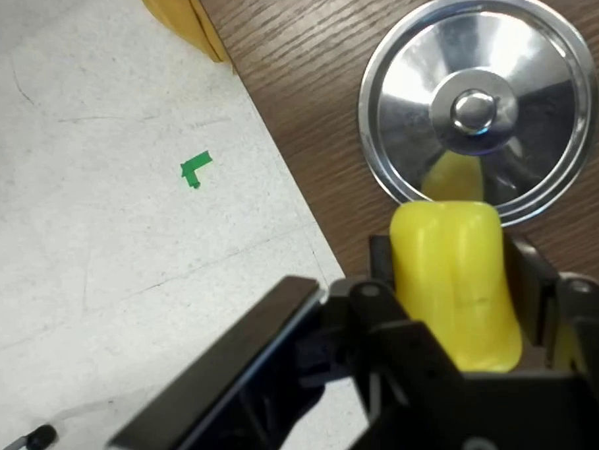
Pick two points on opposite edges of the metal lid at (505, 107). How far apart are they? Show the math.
Physical span ≈ 9.5 cm
Endpoints: (364, 76), (595, 128)
Span in pixels = sqrt((595 - 364)^2 + (128 - 76)^2) = 237 px
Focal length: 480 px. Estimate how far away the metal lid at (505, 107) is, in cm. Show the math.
Distance from the camera = focal length * physical span / span in pixels = 480 * 9.5 / 237 = 19.2 cm
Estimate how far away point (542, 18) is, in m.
0.186
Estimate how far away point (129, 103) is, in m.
0.908
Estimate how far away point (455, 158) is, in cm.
20.1
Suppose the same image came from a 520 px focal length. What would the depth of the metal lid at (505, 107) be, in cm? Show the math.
Distance from the camera = focal length * physical span / span in pixels = 520 * 9.5 / 237 = 20.8 cm
